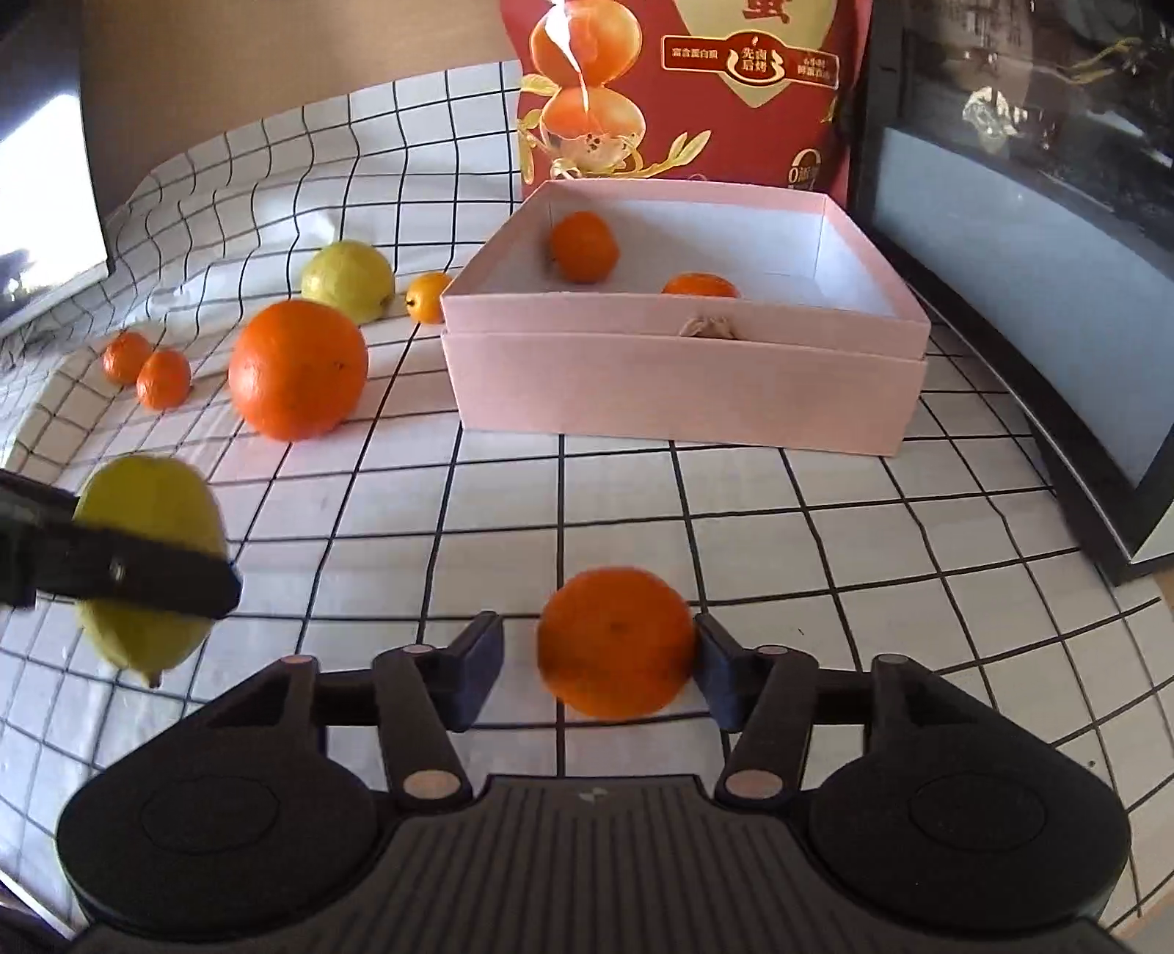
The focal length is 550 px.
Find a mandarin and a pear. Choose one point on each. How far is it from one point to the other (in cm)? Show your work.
Mandarin: at (616, 643), depth ≈ 11.8 cm
Pear: at (150, 495), depth ≈ 11.7 cm
Difference across the image ≈ 13.4 cm
Depth difference = 11.8 - 11.7 = 0.1 cm
Total distance = sqrt(difference across the image^2 + depth difference^2) = sqrt(13.4^2 + 0.1^2) = 13.4 cm
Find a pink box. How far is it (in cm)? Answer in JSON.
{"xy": [682, 382], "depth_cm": 21.1}
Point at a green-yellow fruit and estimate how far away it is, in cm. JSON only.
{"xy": [348, 281], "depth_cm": 30.1}
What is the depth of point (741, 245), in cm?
33.8
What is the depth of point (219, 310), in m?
0.375
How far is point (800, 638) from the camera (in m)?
0.164
